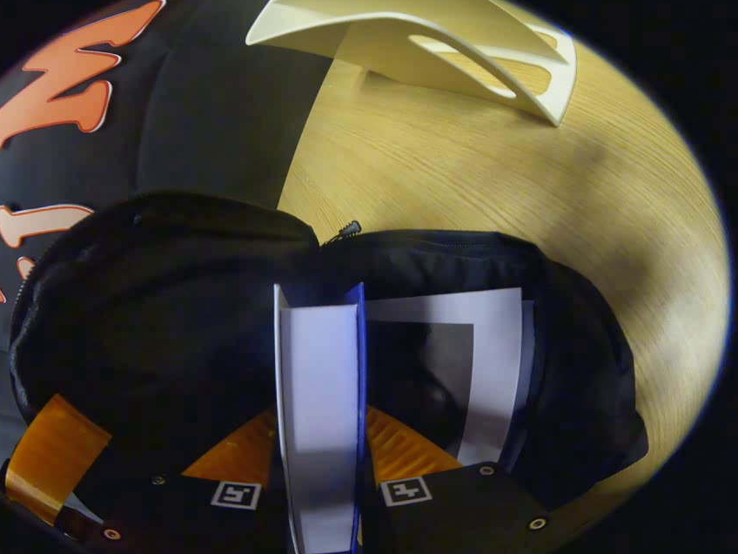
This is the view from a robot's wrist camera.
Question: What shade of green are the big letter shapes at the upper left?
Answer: They're orange, not green

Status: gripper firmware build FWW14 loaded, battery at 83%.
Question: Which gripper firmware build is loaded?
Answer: FWW14

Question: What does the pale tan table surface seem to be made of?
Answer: It seems to be made of wood or a wood-grain laminate.

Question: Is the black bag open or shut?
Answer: Open

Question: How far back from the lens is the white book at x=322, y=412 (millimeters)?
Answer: 98

